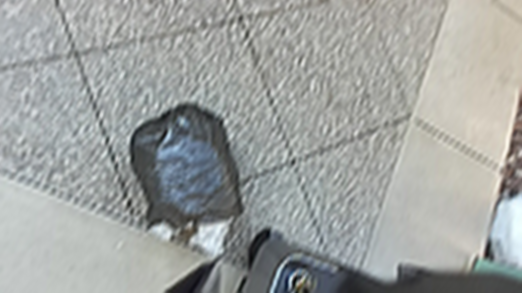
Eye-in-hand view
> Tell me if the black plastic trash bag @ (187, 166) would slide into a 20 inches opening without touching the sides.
yes
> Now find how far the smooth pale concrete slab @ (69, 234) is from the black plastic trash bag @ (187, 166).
From the black plastic trash bag @ (187, 166) to the smooth pale concrete slab @ (69, 234) it is 17.6 inches.
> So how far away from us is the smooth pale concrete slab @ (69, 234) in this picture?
Relative to the camera, the smooth pale concrete slab @ (69, 234) sits at a depth of 32.3 inches.
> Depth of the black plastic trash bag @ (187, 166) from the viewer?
The black plastic trash bag @ (187, 166) lies at roughly 27.6 inches from the camera.
